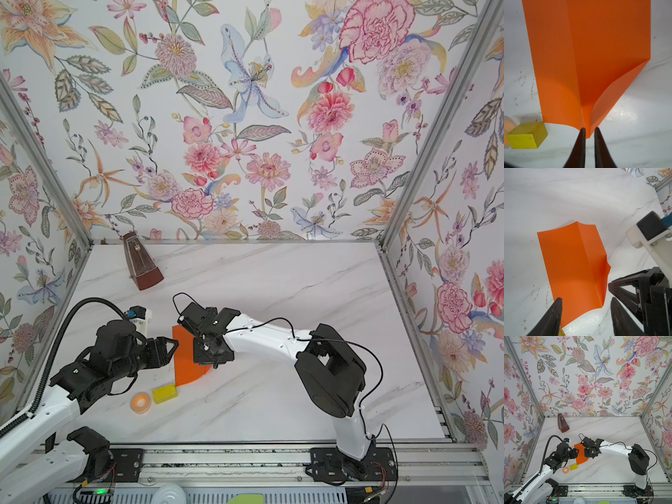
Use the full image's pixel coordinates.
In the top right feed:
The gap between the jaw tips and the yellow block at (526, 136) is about 13 cm.
